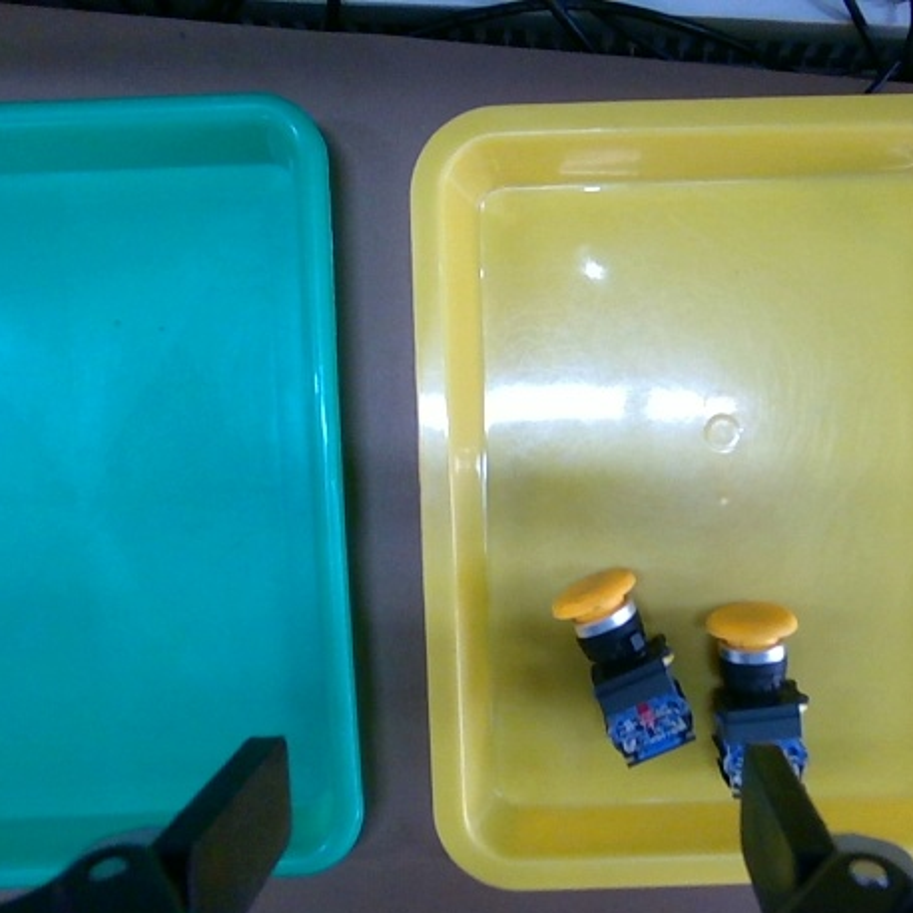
what move, relative to the hand itself, reaches the green tray @ (x=50, y=800)
left 23.0 centimetres, down 11.0 centimetres, forward 18.2 centimetres

